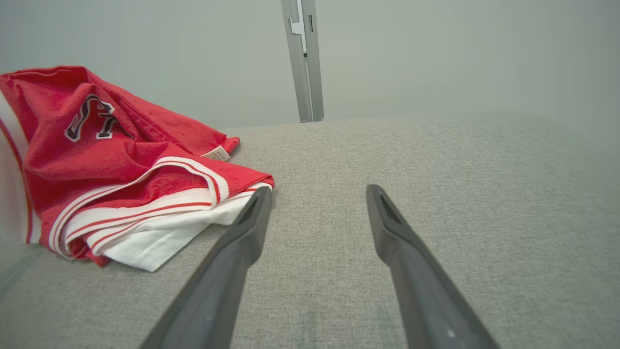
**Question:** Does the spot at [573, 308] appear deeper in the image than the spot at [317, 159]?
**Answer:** Nope.

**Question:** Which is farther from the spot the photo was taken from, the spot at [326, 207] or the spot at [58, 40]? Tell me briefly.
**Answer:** The spot at [58, 40] lies farther out.

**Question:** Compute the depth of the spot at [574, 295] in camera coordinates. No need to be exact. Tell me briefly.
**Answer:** Its depth is about 15 cm.

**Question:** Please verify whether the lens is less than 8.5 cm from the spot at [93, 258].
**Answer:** Nope.

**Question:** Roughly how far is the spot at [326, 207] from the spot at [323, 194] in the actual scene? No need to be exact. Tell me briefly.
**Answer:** I'd say 2 cm.

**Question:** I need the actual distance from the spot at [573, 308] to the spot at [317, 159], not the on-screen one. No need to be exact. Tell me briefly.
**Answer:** roughly 25 cm

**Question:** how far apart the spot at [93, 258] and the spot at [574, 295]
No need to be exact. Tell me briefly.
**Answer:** 37 cm

